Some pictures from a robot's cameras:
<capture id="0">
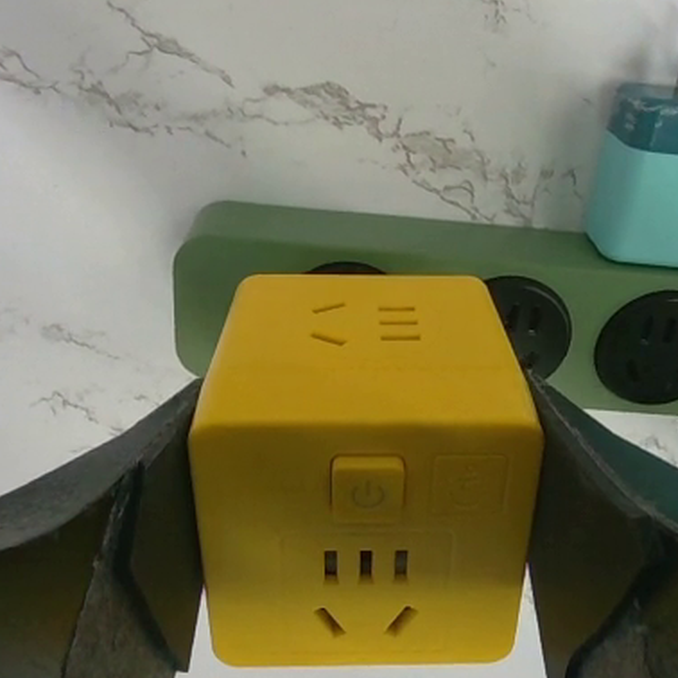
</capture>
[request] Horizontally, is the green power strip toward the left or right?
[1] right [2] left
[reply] 2
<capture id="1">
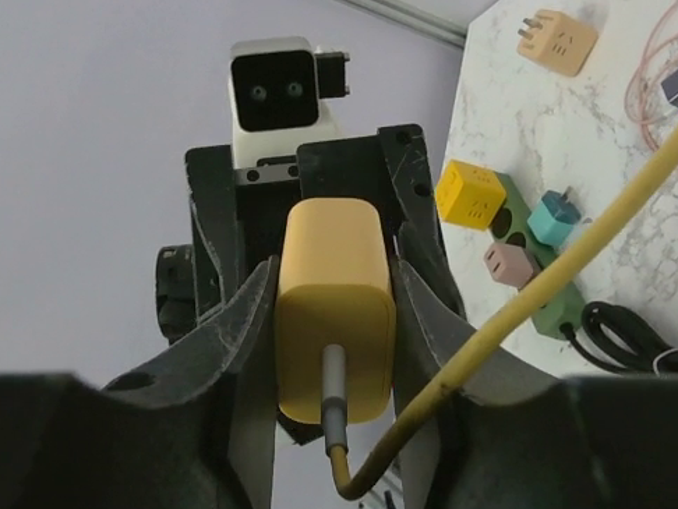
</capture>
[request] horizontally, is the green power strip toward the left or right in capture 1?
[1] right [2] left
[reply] 1
